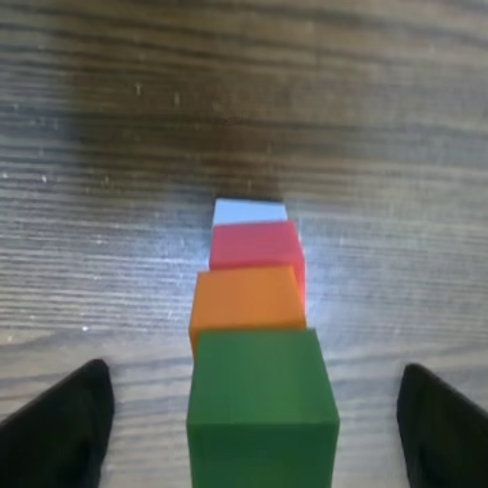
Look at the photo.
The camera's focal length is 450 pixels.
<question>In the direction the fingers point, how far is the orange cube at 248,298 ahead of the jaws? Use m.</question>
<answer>Something like 0.014 m.</answer>
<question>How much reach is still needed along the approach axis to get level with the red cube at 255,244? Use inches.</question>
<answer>1.6 in.</answer>
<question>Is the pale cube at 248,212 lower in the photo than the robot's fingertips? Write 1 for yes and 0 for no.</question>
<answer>0.</answer>
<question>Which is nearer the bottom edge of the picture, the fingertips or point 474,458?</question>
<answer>Point 474,458 is closer to the bottom edge than the fingertips.</answer>
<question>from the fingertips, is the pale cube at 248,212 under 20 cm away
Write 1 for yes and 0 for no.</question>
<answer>1</answer>
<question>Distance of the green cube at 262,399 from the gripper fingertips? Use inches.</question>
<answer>I estimate 0.8 in.</answer>
